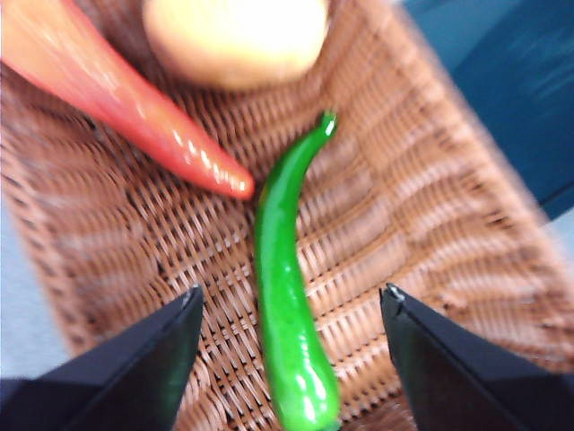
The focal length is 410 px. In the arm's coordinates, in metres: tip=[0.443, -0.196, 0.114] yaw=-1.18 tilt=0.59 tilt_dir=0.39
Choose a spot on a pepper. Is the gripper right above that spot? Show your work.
Pepper: pixel (289, 310)
Going straight down, the gripper lands at: (294, 303)
Error right in the picture ≈ -0.002 m
Error up in the picture ≈ -0.003 m
Picture right, in the arm's axes = (cos(yaw), sin(yaw)) = (cos(-1.18), sin(-1.18)) = (0.381, -0.925)
Picture up, in the arm's axes = (-sin(yaw), cos(yaw)) = (0.925, 0.381)
Move = error right × picture right + error up × picture up = -0.002 × (0.381, -0.925) + (-0.003) × (0.925, 0.381) = (-0.004, 0.001) m
New position = tip + move = (0.443, -0.196) + (-0.004, 0.001) = (0.439, -0.195) m
Length of the move = √((-0.004)² + 0.001²) = 0.004 m
Lined up (within 0.02 m)? 0.004 < 0.02, so yes
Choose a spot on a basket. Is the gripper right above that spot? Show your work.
Basket: pixel (421, 270)
Going straight down, the gripper lands at: (294, 303)
Error right in the picture ≈ 0.072 m
Error up in the picture ≈ 0.018 m
Picture right, in the arm's axes = (cos(yaw), sin(yaw)) = (cos(-1.18), sin(-1.18)) = (0.381, -0.925)
Picture up, in the arm's axes = (-sin(yaw), cos(yaw)) = (0.925, 0.381)
Move = error right × picture right + error up × picture up = 0.072 × (0.381, -0.925) + 0.018 × (0.925, 0.381) = (0.044, -0.060) m
New position = tip + move = (0.443, -0.196) + (0.044, -0.060) = (0.487, -0.256) m
Length of the move = √(0.044² + (-0.060)²) = 0.074 m
Lined up (within 0.02 m)? 0.074 ≥ 0.02, so no
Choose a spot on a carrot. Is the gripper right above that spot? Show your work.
Carrot: pixel (135, 100)
Going straight down, the gripper lands at: (294, 303)
Error right in the picture ≈ -0.078 m
Error up in the picture ≈ 0.098 m
Picture right, in the arm's axes = (cos(yaw), sin(yaw)) = (cos(-1.18), sin(-1.18)) = (0.381, -0.925)
Picture up, in the arm's axes = (-sin(yaw), cos(yaw)) = (0.925, 0.381)
Move = error right × picture right + error up × picture up = -0.078 × (0.381, -0.925) + 0.098 × (0.925, 0.381) = (0.061, 0.109) m
New position = tip + move = (0.443, -0.196) + (0.061, 0.109) = (0.504, -0.087) m
Length of the move = √(0.061² + 0.109²) = 0.125 m
Lined up (within 0.02 m)? 0.125 ≥ 0.02, so no
